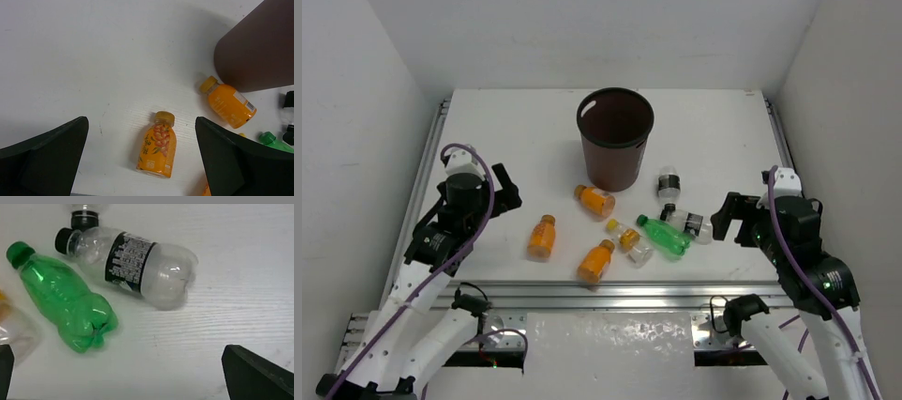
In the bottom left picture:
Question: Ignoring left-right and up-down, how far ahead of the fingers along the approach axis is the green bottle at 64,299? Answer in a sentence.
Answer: The gripper's remaining advance to be level with the green bottle at 64,299 is 15.5 centimeters.

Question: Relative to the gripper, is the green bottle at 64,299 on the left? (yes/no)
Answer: yes

